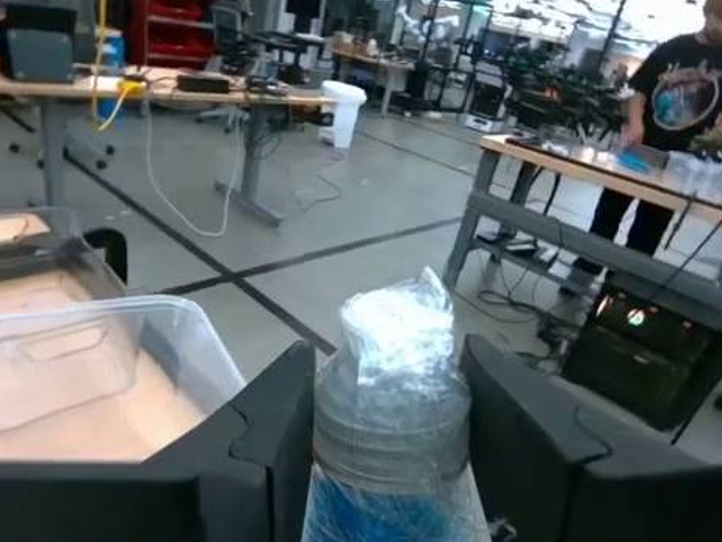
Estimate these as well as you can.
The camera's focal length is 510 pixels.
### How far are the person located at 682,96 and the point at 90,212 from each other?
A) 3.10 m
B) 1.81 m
A

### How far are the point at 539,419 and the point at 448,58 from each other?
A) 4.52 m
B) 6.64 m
B

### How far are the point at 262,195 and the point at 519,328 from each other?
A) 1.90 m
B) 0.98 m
A

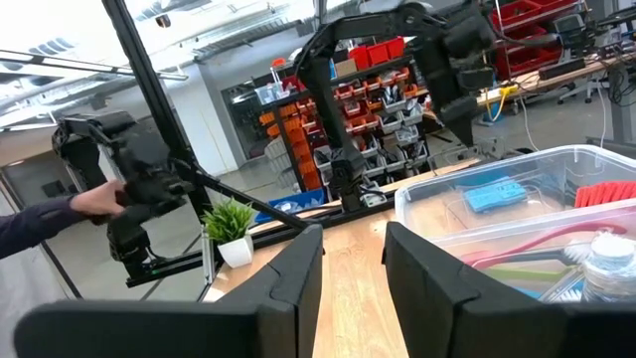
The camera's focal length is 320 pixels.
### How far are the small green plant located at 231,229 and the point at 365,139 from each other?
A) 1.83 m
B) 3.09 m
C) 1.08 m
A

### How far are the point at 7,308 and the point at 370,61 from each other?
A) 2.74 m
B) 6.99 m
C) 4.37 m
A

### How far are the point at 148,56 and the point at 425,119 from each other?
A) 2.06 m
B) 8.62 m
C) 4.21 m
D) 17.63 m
A

